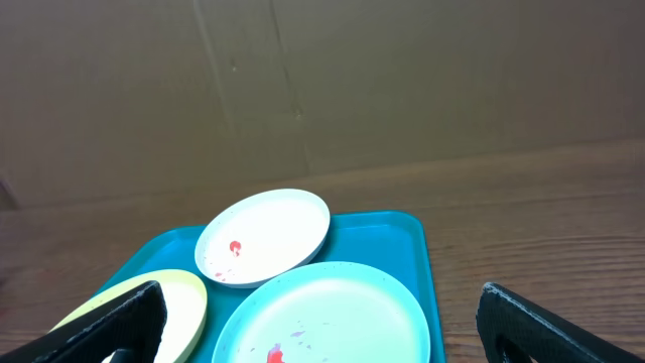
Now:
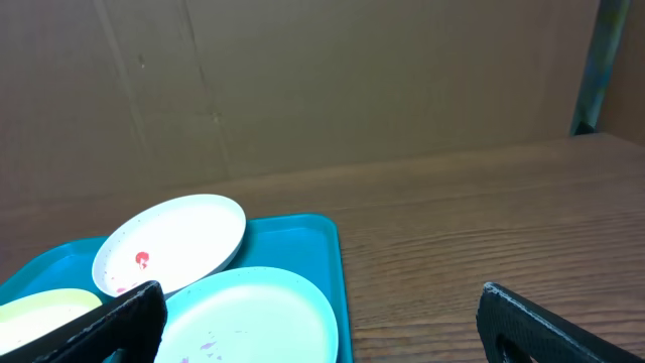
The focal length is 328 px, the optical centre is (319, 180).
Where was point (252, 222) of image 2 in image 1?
[336, 217]
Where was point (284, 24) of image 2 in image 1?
[367, 19]
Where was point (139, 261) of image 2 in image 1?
[233, 249]
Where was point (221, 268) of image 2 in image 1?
[307, 261]
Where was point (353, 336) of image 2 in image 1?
[445, 340]
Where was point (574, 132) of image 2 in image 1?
out of view
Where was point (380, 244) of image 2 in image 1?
[471, 246]
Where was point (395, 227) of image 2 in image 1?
[488, 228]
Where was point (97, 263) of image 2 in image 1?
[198, 249]
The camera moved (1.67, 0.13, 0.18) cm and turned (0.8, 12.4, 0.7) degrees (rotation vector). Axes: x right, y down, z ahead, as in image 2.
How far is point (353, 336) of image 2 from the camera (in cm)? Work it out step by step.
Match in image 1: (445, 340)
Lens distortion: small
With the camera's turn undone = (445, 340) rotated by (-0.8, -12.4, -0.7) degrees = (371, 335)
Parallax in x = 371 − 353 = 18 px
Pixels from centre = 371 − 319 = 52 px
Depth = (focal length × move right − pixels from centre × move ahead) / parallax = (328 × 1.67 − 52 × 0.18) / 18 = (547.76 − 9.36) / 18 = 538.4 / 18 = 29.9 cm
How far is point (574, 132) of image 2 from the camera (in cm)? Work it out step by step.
Match in image 1: out of view, so can't triangulate
Depth by eye ≈ 61.5 cm
